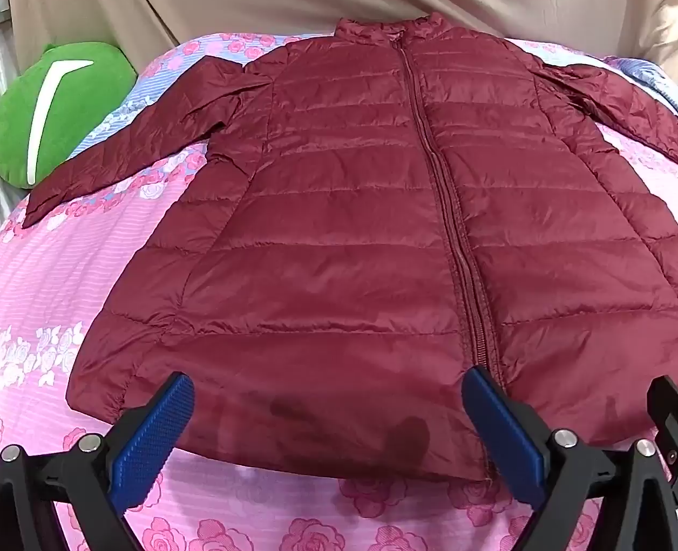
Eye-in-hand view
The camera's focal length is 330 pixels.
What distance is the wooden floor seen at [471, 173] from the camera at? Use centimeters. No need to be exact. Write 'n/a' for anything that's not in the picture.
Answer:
n/a
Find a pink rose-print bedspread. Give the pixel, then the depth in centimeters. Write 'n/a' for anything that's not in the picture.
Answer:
[272, 543], 12 cm
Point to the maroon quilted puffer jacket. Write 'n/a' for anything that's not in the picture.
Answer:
[381, 246]
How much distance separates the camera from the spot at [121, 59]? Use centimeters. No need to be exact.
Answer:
Approx. 50 cm
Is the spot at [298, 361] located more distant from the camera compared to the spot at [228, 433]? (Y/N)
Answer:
Y
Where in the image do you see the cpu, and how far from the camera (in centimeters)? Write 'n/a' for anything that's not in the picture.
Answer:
n/a
